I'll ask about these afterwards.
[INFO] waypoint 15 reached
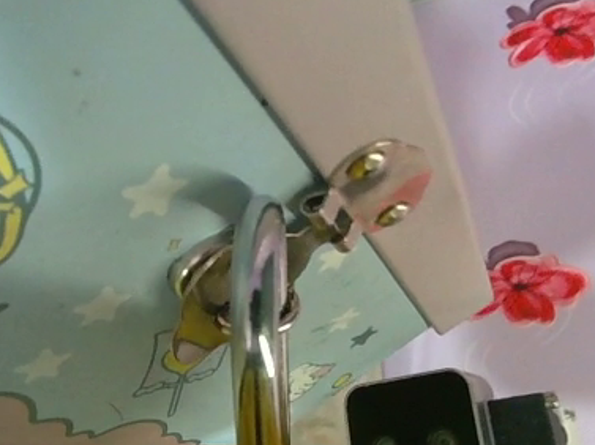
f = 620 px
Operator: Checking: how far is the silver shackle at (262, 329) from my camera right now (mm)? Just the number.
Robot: 69
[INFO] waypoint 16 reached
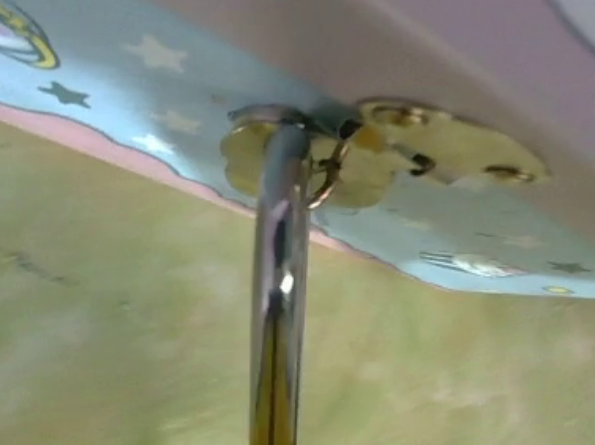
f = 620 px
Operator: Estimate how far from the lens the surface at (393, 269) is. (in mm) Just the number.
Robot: 142
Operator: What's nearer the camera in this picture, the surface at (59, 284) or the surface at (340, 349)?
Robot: surface at (59, 284)
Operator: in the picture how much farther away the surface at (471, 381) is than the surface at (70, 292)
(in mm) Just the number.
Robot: 60
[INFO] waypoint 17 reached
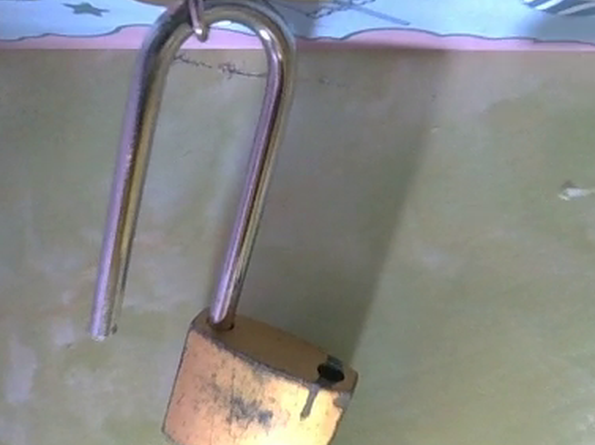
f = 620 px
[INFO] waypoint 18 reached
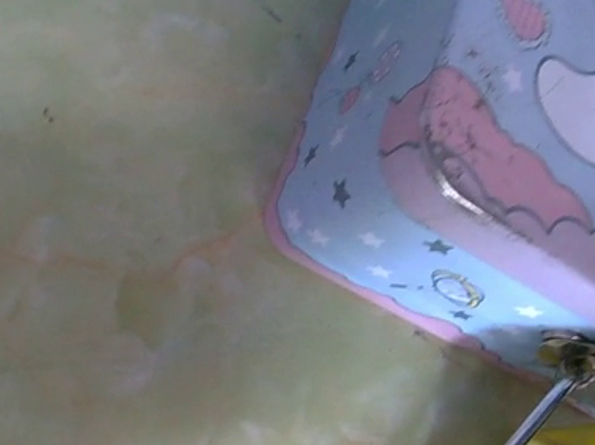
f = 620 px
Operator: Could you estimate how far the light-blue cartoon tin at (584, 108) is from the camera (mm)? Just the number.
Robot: 142
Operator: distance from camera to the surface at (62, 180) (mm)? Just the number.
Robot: 156
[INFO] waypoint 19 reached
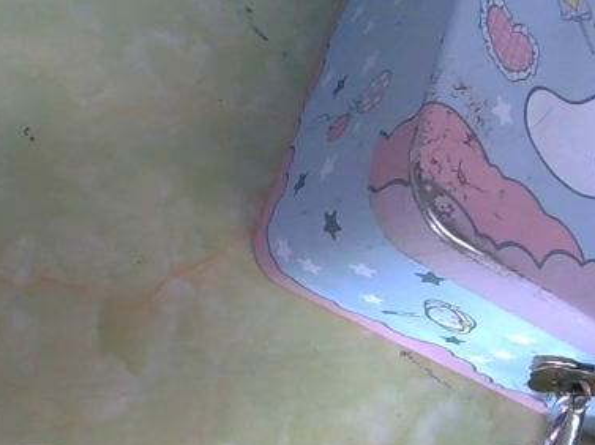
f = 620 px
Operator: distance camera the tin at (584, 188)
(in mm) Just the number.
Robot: 139
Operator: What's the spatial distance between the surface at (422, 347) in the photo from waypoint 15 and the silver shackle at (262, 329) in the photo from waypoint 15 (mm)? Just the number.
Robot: 604
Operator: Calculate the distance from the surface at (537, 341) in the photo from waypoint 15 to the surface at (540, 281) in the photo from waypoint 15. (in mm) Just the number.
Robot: 60
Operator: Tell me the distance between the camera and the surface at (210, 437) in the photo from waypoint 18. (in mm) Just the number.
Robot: 160
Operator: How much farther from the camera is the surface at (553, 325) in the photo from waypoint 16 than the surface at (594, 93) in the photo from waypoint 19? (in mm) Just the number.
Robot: 34
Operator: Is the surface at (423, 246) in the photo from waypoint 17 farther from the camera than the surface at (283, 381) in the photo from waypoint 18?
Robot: no
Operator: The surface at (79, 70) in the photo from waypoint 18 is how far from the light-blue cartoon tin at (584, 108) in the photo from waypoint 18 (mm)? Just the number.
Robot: 125
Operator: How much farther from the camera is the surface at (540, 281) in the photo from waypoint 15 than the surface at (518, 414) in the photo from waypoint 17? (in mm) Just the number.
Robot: 515
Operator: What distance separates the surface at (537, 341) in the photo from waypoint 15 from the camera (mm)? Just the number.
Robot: 613
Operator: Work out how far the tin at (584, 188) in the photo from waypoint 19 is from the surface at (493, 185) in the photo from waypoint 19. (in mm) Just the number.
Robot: 28
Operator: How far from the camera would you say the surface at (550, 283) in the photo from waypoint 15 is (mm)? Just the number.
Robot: 622
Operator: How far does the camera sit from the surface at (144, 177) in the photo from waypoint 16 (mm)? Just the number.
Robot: 108
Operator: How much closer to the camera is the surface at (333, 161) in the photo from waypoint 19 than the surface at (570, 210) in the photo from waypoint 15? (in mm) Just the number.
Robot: 481
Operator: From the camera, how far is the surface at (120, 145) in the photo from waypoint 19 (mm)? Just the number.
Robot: 166
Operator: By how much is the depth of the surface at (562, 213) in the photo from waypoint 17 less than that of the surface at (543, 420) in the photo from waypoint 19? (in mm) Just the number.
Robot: 111
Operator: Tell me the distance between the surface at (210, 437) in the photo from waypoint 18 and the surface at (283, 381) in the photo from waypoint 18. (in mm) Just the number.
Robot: 26
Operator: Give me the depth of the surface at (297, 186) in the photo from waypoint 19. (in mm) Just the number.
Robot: 168
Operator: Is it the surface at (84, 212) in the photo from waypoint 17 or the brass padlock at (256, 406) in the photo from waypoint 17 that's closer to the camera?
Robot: brass padlock at (256, 406) in the photo from waypoint 17
